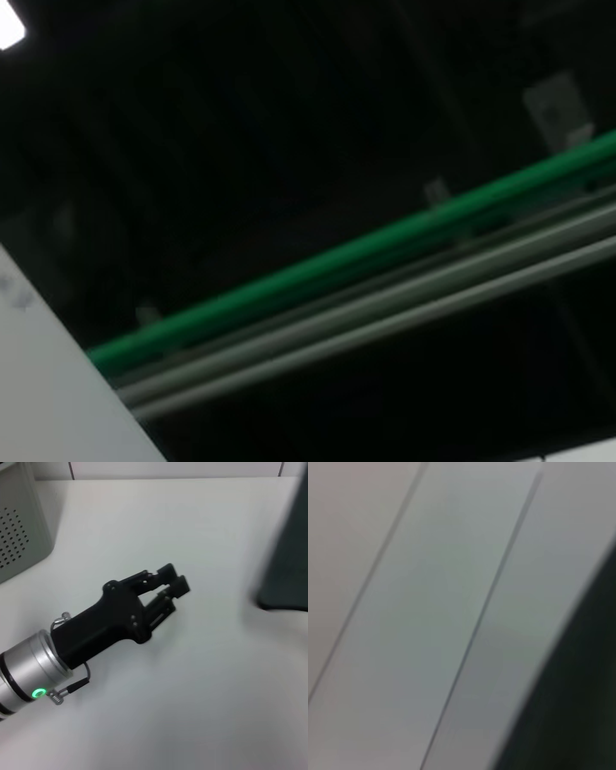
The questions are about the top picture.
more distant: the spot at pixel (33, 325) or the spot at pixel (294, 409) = spot at pixel (294, 409)
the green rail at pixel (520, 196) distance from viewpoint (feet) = 6.8
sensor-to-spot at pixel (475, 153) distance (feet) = 7.1
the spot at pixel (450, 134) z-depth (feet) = 7.1
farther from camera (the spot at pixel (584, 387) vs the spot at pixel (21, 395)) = spot at pixel (584, 387)
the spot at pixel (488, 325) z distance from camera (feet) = 7.2
